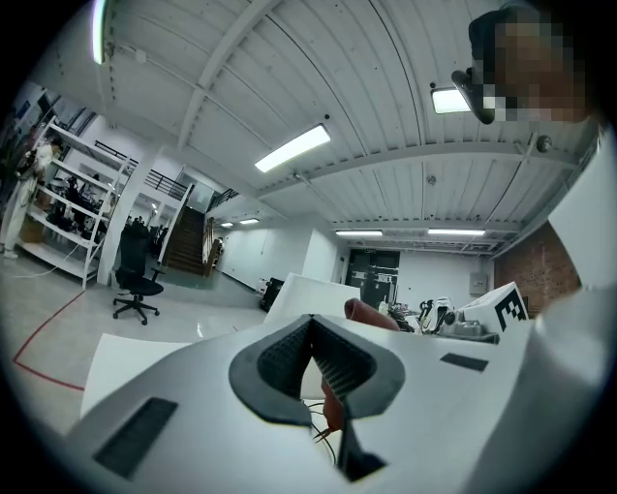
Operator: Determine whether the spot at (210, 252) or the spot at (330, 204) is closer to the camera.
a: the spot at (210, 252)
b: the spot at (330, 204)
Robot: b
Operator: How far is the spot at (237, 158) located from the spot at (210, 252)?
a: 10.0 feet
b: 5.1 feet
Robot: a
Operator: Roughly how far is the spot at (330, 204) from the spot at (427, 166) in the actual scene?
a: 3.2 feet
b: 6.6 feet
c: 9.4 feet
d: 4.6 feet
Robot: b
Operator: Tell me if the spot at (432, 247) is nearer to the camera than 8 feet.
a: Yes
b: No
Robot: b
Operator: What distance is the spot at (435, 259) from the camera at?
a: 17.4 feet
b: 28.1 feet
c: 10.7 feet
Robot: c
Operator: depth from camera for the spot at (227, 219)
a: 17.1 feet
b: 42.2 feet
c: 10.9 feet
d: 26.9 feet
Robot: a
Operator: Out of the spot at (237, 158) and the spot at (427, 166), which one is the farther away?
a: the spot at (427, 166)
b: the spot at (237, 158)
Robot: b
